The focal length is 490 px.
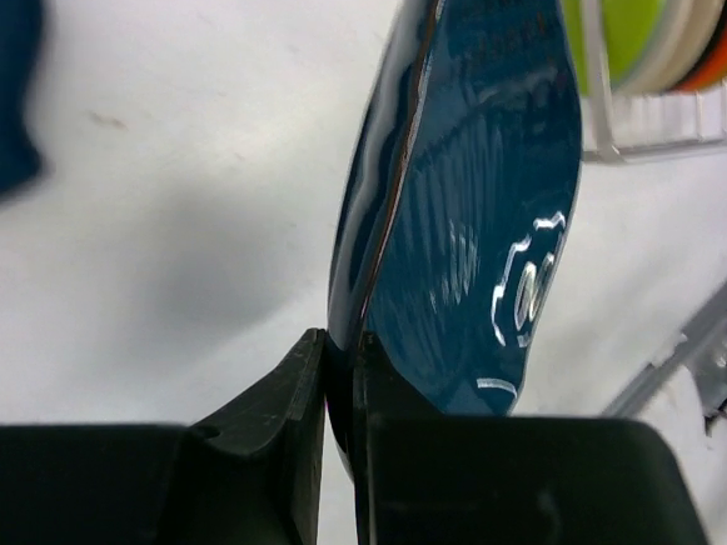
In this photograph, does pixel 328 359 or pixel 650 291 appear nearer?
pixel 328 359

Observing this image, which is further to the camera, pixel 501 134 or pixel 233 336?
pixel 233 336

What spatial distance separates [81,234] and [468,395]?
24.5 centimetres

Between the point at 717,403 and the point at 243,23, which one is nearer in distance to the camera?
the point at 243,23

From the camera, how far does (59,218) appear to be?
28.8cm

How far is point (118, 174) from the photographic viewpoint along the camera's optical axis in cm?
30.3

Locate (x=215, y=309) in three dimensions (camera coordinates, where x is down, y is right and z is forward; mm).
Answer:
(25, -101, 334)

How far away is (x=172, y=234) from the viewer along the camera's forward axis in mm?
319

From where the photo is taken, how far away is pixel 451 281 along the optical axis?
0.20 meters

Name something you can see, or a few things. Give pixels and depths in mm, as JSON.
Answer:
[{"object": "plate", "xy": [482, 205], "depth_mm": 200}]

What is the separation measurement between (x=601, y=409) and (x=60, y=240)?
0.54 meters

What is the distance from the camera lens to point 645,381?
1.896 feet

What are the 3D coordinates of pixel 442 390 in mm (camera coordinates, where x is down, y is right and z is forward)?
(48, 32, 197)

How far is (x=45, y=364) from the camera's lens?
0.29 metres

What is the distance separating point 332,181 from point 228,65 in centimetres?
10.6

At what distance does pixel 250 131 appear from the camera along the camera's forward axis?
1.123ft

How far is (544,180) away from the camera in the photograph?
210mm

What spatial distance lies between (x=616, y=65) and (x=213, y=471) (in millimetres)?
407
